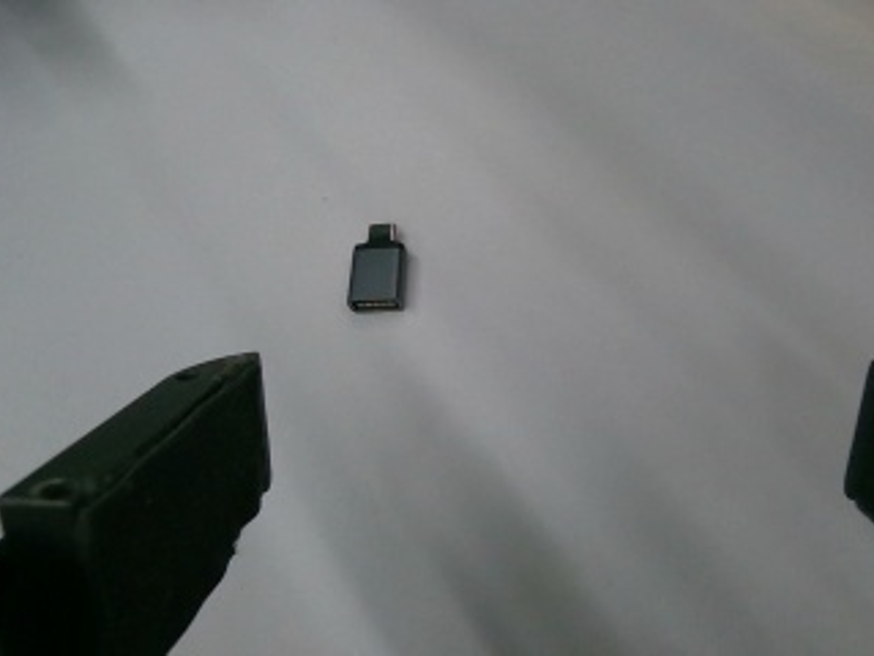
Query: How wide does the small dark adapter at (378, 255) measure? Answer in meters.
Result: 0.014 meters
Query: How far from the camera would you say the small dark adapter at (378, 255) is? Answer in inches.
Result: 6.4 inches
